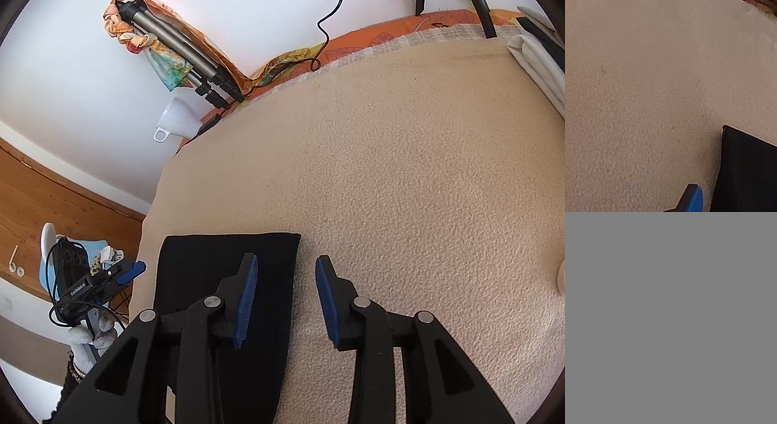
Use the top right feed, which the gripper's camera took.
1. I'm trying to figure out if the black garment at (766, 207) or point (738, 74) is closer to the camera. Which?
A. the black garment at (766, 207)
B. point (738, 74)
A.
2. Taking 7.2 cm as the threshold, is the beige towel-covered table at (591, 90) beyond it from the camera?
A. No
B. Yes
B.
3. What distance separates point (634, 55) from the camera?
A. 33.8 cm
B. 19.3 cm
B.
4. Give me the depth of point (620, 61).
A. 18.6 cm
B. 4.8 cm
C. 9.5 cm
A.
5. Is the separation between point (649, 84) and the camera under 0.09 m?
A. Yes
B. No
B.
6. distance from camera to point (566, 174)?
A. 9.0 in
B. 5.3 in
B.
